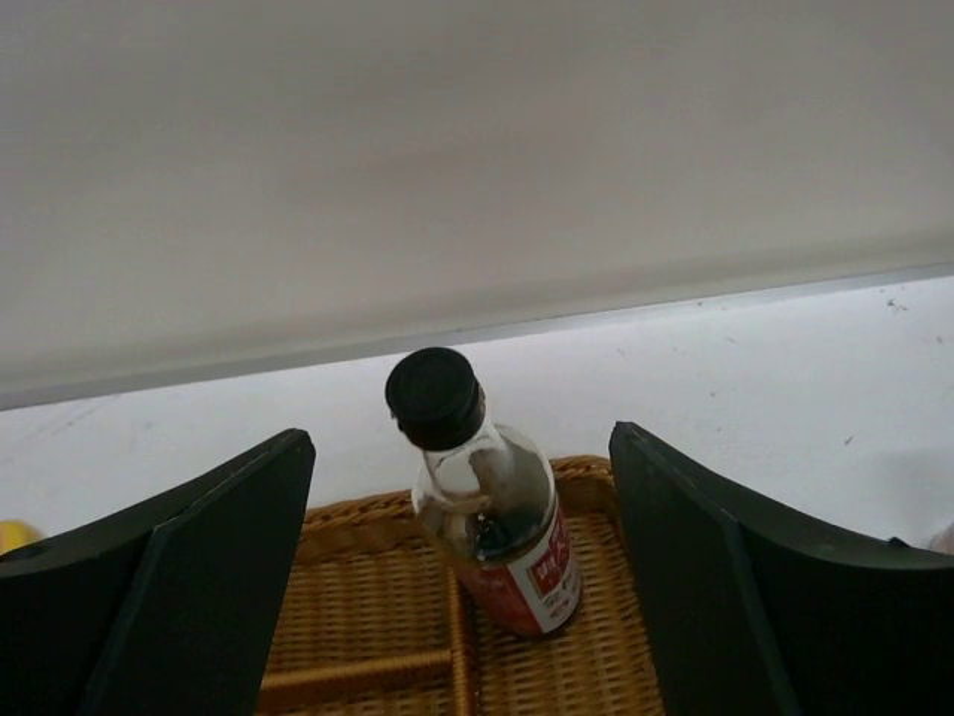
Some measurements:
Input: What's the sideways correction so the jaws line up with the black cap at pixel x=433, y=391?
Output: Maybe 0.010 m left.
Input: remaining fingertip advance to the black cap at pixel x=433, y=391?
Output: That'd be 0.036 m.
